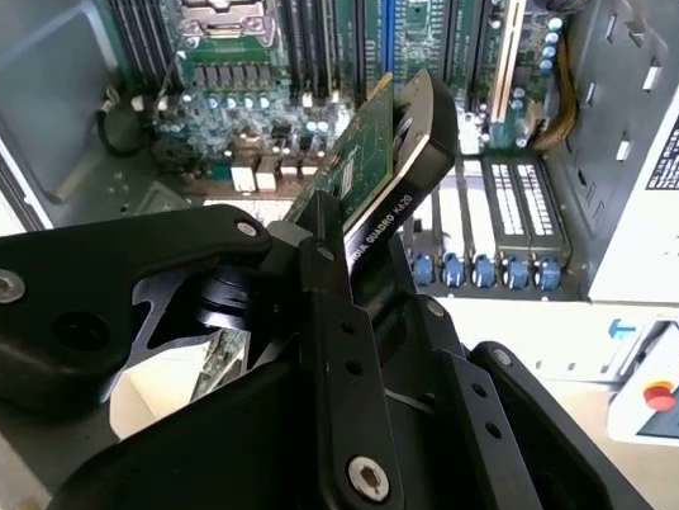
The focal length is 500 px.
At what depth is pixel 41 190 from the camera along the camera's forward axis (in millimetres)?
291

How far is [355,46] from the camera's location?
0.351 meters

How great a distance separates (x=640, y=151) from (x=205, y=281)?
229 mm

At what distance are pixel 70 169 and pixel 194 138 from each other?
0.116 m

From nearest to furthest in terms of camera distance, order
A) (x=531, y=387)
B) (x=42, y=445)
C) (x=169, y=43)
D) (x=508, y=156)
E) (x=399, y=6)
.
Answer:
(x=42, y=445) → (x=531, y=387) → (x=399, y=6) → (x=169, y=43) → (x=508, y=156)

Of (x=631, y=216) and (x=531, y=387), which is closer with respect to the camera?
(x=531, y=387)

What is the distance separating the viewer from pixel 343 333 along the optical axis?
0.088m

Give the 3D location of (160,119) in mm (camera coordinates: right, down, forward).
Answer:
(-148, -111, 408)

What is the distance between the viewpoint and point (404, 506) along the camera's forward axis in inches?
2.46

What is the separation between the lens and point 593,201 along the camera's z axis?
29.6 centimetres

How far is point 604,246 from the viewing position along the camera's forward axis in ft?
0.914

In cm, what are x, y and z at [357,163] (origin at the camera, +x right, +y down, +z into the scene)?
(0.5, -2.7, 15.0)

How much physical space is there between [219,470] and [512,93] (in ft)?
1.190

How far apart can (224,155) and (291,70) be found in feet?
0.322

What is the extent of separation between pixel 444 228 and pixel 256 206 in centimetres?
15.2

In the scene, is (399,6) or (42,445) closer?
(42,445)

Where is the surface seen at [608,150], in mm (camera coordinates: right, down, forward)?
(149, -58, 277)

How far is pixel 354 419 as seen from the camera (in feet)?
0.232

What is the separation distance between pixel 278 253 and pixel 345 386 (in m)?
0.044

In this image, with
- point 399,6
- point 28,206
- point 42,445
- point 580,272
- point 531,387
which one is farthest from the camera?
point 399,6

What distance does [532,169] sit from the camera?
1.278 feet

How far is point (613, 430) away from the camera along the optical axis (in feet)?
2.085

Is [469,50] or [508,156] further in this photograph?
[508,156]
